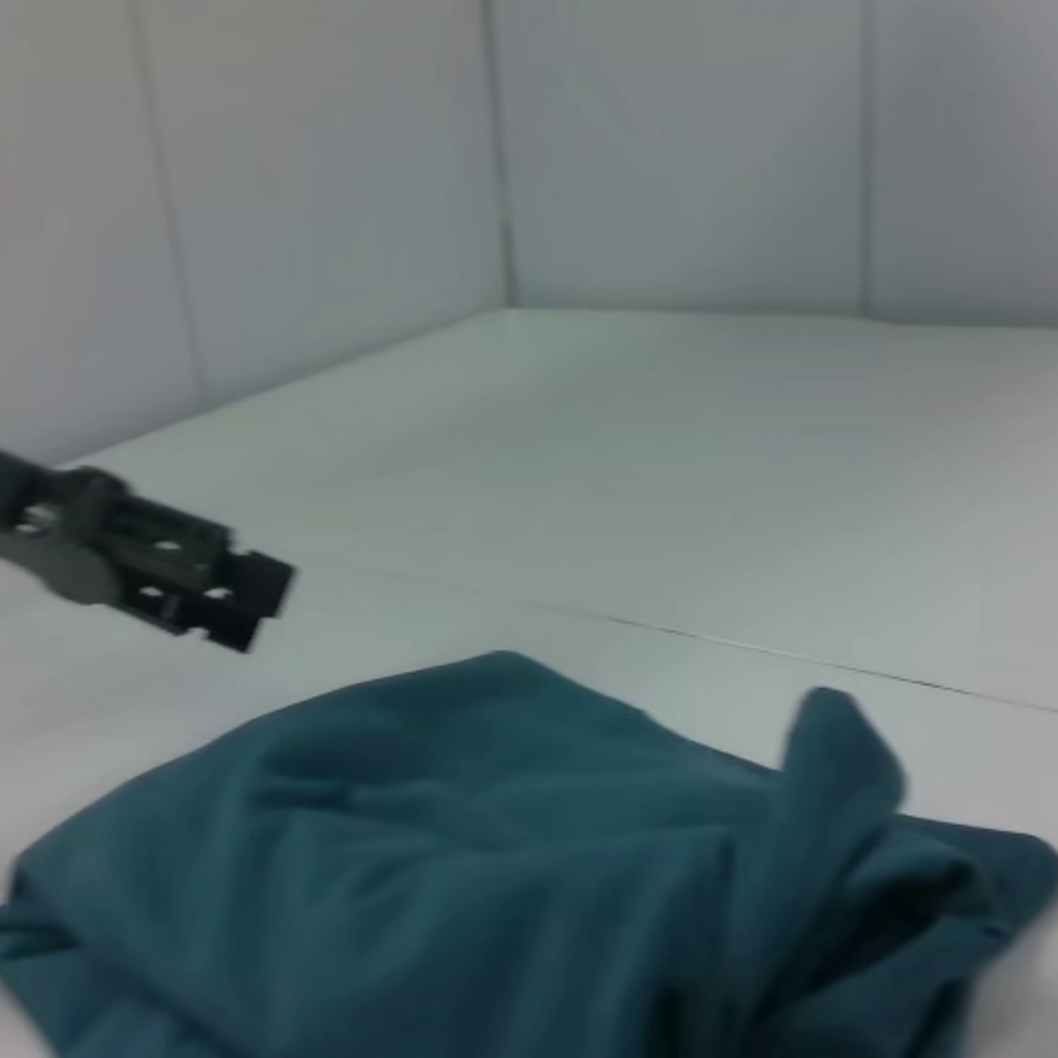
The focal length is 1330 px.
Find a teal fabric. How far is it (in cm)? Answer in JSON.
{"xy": [459, 860], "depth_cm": 33.9}
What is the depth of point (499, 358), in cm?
119.1
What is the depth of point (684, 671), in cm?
57.0
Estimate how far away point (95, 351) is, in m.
1.062
